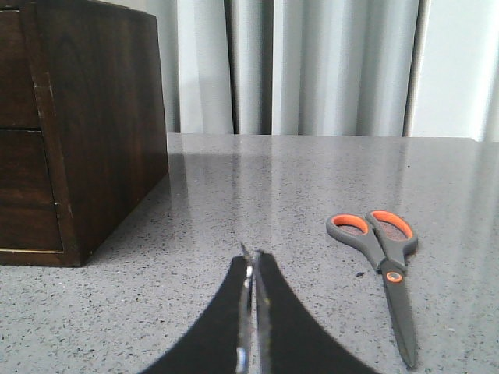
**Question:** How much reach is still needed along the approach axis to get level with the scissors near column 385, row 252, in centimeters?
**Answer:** 17.4 centimeters

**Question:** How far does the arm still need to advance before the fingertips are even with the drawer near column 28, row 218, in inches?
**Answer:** 6.8 inches

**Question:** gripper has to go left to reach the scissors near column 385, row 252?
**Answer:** Nope

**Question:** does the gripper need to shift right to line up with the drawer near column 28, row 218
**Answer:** Nope

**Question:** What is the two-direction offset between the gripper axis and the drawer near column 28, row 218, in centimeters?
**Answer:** Left: 17.2 centimeters / down: 6.3 centimeters

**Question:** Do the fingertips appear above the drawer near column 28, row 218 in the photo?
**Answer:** Nope

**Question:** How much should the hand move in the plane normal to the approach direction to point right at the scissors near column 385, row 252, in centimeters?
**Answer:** Right: 11.1 centimeters / down: 9.7 centimeters

